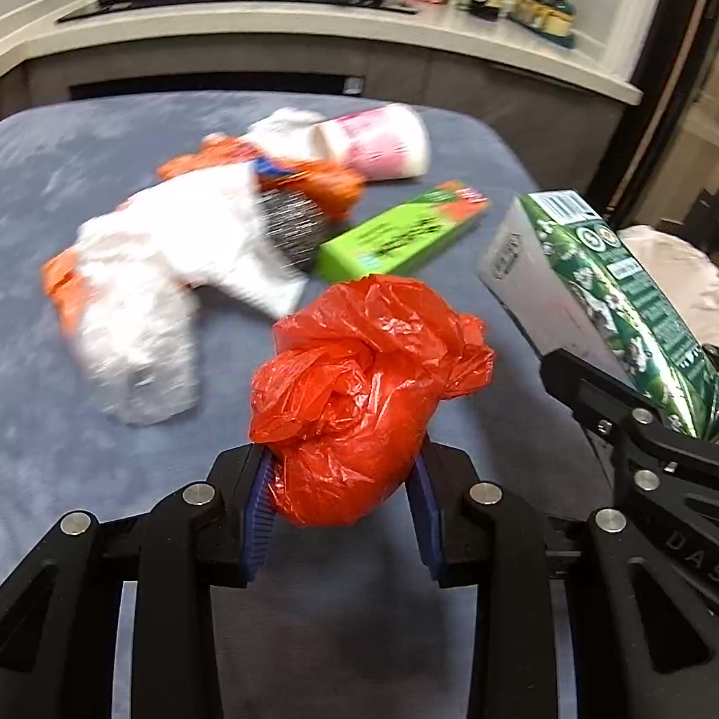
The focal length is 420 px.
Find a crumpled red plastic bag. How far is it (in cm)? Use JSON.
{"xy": [367, 387], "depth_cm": 9.1}
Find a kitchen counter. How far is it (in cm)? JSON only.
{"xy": [271, 30], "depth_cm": 61.4}
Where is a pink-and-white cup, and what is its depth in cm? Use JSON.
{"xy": [381, 140], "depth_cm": 32.9}
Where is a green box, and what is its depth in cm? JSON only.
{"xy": [401, 232], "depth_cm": 27.6}
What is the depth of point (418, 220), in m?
0.29
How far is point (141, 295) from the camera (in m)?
0.18
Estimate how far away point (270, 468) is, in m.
0.09
